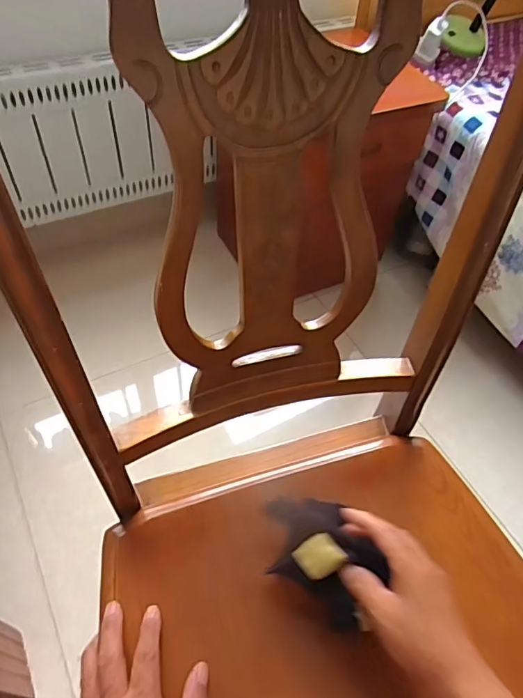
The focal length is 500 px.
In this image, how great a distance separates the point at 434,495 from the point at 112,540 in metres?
0.34

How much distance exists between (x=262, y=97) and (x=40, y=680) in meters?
0.88

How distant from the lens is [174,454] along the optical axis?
3.399ft

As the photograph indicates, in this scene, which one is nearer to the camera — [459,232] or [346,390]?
[459,232]

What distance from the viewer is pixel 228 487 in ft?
1.76

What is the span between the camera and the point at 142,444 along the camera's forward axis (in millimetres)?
471

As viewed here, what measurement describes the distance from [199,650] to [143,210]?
1.18 m

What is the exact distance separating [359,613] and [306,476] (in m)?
0.16

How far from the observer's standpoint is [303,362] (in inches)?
20.07

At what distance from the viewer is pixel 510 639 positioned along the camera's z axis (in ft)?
1.51

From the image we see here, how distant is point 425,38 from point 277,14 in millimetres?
1010

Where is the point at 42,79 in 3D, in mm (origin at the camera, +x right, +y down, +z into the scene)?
(-440, -541, 1001)

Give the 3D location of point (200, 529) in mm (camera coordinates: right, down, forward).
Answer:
(-61, 181, 503)

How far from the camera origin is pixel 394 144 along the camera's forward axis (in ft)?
3.55

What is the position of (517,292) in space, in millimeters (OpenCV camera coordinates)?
(538, -119, 1047)

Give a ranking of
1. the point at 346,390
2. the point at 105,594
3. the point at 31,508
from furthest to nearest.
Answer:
the point at 31,508 > the point at 346,390 > the point at 105,594

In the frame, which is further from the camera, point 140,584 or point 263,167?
point 140,584

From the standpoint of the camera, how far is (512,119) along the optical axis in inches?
14.22

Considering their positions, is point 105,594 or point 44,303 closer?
point 44,303

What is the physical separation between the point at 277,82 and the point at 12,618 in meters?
0.88

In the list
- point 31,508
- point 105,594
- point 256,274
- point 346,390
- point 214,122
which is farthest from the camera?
point 31,508

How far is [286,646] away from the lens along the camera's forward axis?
44.2cm

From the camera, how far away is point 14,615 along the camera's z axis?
31.80 inches
